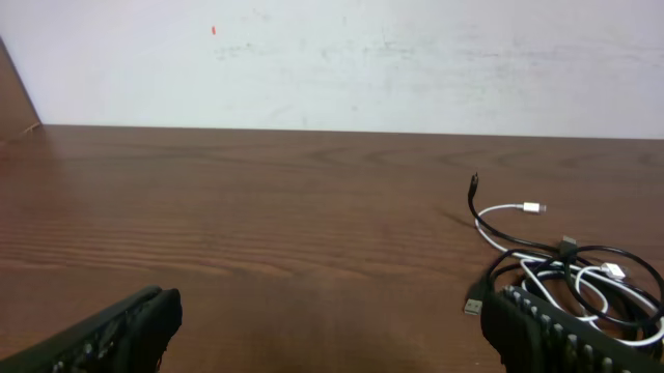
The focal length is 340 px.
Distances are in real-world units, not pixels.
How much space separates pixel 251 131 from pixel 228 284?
0.359 meters

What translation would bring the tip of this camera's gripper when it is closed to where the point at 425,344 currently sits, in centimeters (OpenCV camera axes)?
(7.3, 9.1, 16.9)

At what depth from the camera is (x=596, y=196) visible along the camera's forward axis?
1.464 feet

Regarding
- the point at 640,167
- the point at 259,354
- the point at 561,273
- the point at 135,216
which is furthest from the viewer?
the point at 640,167

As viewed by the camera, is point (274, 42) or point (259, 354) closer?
point (259, 354)

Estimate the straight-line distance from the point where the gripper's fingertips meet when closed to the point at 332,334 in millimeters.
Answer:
195

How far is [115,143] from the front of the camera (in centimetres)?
55.8

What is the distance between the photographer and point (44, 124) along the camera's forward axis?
0.619 m

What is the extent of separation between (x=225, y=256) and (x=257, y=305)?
7.2 cm

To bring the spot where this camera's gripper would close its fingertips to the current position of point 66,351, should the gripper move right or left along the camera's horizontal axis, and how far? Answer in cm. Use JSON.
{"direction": "left", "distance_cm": 4.7}

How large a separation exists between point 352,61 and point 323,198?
10.09 inches

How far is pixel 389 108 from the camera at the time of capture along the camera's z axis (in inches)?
23.44

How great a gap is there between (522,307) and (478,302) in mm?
246

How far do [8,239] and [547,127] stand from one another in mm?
796

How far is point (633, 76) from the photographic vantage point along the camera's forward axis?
1.838 feet

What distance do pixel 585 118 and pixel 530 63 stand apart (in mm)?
159

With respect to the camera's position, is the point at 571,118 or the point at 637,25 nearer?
the point at 637,25

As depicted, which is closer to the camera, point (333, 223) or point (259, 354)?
point (259, 354)

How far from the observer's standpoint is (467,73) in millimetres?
562

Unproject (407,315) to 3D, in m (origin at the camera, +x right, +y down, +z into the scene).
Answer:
(0.062, 0.110, 0.286)

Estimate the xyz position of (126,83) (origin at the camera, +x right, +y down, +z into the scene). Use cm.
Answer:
(-36.1, -17.9, 57.9)

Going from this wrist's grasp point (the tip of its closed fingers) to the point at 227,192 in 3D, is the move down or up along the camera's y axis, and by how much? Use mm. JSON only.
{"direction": "up", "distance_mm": 27}

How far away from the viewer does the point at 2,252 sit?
1.112ft

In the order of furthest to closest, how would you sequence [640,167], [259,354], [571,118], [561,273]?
[571,118] > [640,167] > [561,273] > [259,354]

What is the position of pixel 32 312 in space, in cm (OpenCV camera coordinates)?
(-25.4, 10.6, 28.1)

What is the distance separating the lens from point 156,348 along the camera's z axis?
82 mm

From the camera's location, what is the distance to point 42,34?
1.772 ft
